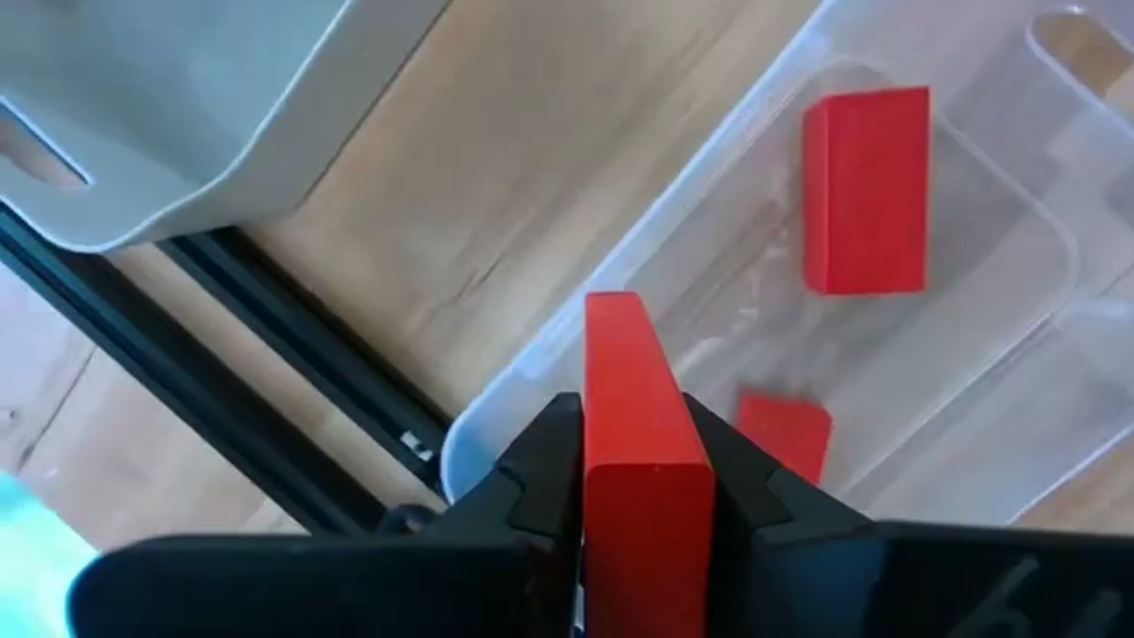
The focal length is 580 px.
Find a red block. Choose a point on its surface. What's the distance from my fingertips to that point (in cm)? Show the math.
Where the fingertips would meet: pixel (624, 424), depth ~ 11.0 cm
Red block: pixel (642, 451), depth ~ 6.9 cm
Forward = object depth - fingertip depth = 6.9 - 11.0 = -4.1 cm
Right of the fingertips ~ -0.2 cm
Down from the fingertips ~ -0.4 cm
Distance = sqrt(forward**2 + right**2 + down**2) = sqrt((-4.1)**2 + (-0.2)**2 + (-0.4)**2) = 4.1 cm
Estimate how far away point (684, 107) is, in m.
0.202
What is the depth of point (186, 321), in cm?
24.9
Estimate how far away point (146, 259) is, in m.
0.246
